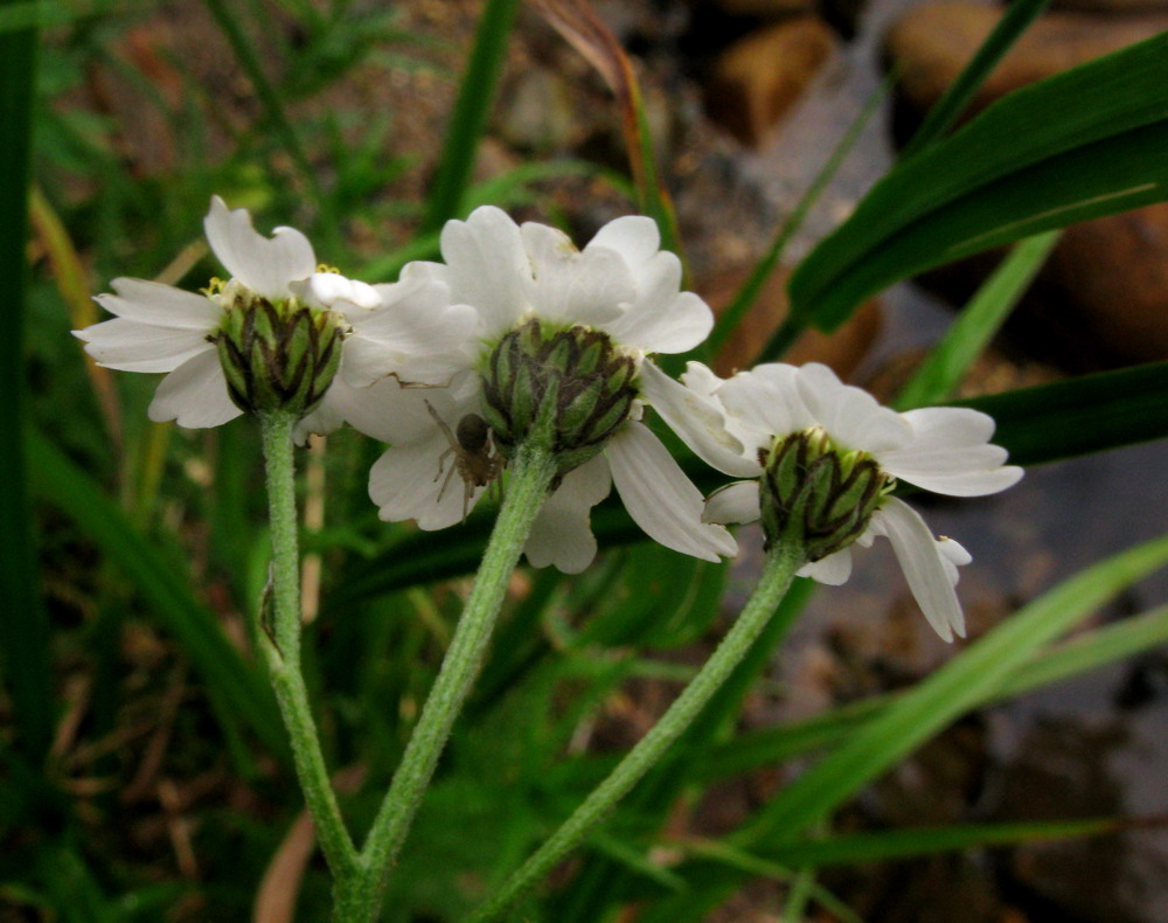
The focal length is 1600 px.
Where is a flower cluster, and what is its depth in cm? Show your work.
Pixel: (554, 394)
Opposite edges: (105, 296), (1009, 485)
Apparent span = sqrt((1009 - 105)**2 + (485 - 296)**2) = 924 px
Physical span ~ 4.3 cm
Depth = focal length * physical span / apparent span = 1600 * 4.3 / 924 = 7.4 cm
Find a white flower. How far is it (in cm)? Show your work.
Pixel: (273, 280)
Opposite edges: (77, 333), (470, 312)
Apparent span = sqrt((470 - 77)**2 + (333 - 312)**2) = 394 px
Physical span ~ 1.9 cm
Depth = focal length * physical span / apparent span = 1600 * 1.9 / 394 = 7.7 cm
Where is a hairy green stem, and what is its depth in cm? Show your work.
Pixel: (289, 650)
Opposite edges: (264, 415), (338, 920)
Apparent span = sqrt((338 - 264)**2 + (920 - 415)**2) = 510 px
Physical span ~ 2.3 cm
Depth = focal length * physical span / apparent span = 1600 * 2.3 / 510 = 7.2 cm
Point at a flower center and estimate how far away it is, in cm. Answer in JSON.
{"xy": [557, 390], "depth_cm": 7.4}
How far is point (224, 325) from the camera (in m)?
0.08
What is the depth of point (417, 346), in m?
0.07
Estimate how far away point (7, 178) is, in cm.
11.5
